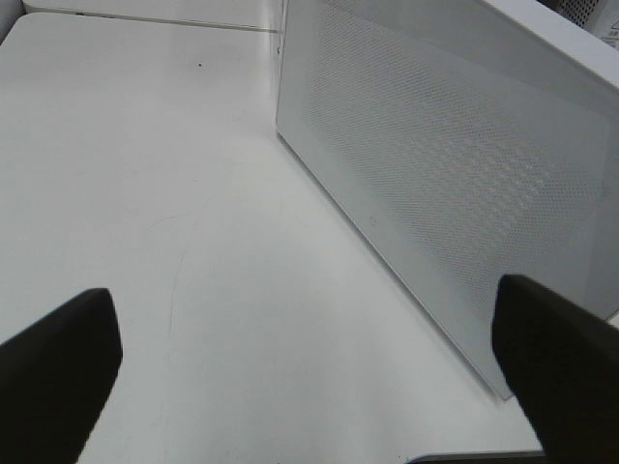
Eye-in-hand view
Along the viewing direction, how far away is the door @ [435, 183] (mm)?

358

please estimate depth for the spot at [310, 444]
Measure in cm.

34.2

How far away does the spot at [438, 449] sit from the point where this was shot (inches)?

13.8

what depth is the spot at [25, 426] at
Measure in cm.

8.4

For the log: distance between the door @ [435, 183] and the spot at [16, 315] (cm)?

34.4

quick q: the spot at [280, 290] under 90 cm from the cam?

Yes.

